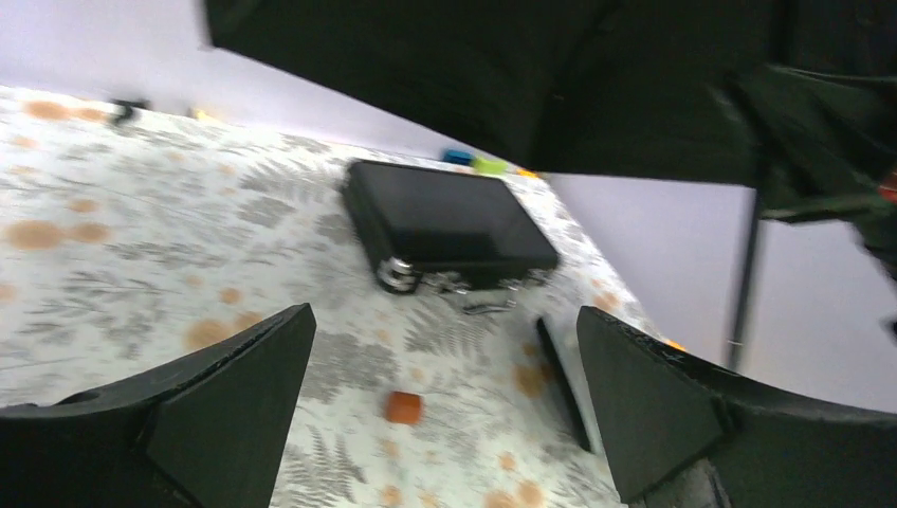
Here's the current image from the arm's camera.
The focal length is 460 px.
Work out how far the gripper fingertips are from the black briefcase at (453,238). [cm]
44.9
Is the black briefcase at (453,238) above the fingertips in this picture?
yes
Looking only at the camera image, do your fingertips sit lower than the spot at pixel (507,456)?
no
